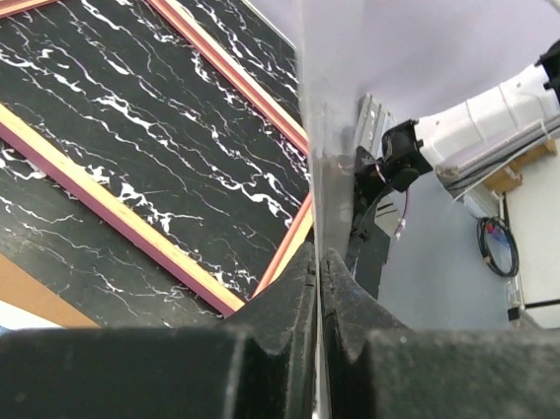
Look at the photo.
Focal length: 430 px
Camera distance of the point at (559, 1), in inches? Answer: 16.7 inches.
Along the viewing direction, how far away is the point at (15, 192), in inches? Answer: 16.0 inches.
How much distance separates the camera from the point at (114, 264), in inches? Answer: 16.9 inches.
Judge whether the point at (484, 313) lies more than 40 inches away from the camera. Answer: No.
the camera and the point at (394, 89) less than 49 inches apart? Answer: Yes.
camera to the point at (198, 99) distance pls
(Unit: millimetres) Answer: 602 millimetres.
